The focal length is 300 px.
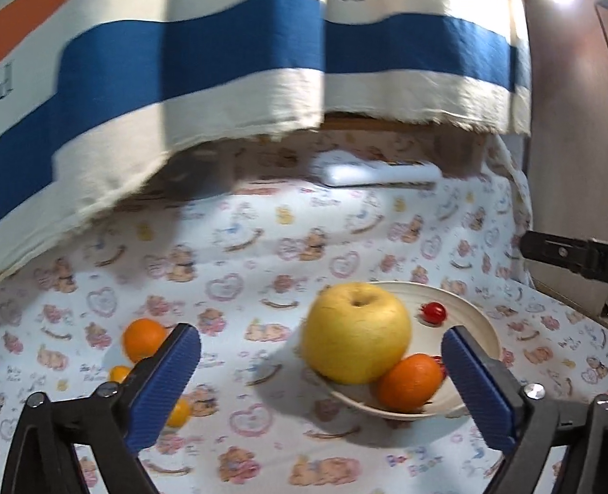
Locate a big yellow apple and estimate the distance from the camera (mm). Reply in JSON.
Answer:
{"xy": [357, 330], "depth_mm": 201}

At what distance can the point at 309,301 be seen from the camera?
13.14 inches

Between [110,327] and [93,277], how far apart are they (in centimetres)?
5.7

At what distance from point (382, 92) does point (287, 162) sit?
0.491 feet

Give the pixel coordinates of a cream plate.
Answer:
(478, 330)

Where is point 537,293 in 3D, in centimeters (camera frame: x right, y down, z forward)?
(36.6, 7.6, 35.9)

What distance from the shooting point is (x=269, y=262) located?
0.960ft

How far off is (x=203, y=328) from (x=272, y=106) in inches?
8.97

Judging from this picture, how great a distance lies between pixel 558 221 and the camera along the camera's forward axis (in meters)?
0.330

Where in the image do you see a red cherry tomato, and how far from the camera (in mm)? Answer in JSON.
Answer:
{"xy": [435, 312], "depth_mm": 301}

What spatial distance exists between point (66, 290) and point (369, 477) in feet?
1.039

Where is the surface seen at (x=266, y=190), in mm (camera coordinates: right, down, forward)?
(-39, -57, 296)

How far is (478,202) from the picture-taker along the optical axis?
14.75 inches

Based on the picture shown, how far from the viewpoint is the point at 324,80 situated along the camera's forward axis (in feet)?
0.957

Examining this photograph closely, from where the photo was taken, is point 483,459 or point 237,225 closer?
point 483,459

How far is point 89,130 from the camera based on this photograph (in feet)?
0.426

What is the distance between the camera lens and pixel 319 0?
0.177m

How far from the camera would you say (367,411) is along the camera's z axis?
0.188 metres

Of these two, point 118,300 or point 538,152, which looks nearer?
point 118,300

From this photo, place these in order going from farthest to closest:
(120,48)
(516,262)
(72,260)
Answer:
1. (516,262)
2. (72,260)
3. (120,48)
